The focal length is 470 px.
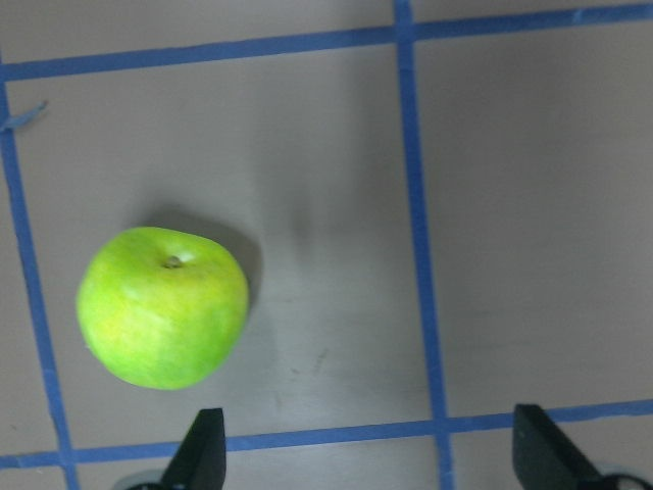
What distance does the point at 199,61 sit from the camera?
0.889 feet

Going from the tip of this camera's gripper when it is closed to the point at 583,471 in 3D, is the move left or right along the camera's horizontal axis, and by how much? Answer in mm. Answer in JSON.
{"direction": "right", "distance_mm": 47}

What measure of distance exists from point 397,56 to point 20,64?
0.217 metres

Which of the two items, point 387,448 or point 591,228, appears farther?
point 387,448

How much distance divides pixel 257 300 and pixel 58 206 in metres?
0.131

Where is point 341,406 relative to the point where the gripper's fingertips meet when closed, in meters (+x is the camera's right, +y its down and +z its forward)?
(-0.005, 0.043, 0.138)

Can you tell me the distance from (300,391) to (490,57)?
22.9 cm

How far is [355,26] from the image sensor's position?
0.268 m

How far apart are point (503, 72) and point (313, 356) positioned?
0.661 feet

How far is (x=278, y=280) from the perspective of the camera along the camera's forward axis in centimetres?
28.8

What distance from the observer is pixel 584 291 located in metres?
0.287

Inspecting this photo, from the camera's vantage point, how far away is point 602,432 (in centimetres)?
29.9

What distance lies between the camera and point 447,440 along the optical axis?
30.1 cm

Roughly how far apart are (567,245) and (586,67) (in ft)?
0.336

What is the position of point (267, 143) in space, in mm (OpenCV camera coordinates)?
(-36, -61, 277)

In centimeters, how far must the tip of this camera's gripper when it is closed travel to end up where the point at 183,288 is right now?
11.0

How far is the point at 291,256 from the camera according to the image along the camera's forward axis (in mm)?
286

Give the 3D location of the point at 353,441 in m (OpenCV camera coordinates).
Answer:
(0.016, 0.124, 0.301)

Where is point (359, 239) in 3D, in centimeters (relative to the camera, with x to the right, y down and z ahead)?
(1.8, -0.5, 28.4)

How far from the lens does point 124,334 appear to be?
0.214m

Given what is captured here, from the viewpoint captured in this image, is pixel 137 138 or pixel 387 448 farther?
pixel 387 448

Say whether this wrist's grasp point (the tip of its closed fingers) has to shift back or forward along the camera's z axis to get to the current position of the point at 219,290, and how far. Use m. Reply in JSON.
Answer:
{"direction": "forward", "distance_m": 0.071}

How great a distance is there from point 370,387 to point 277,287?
0.283ft

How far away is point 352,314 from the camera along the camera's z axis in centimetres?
29.0
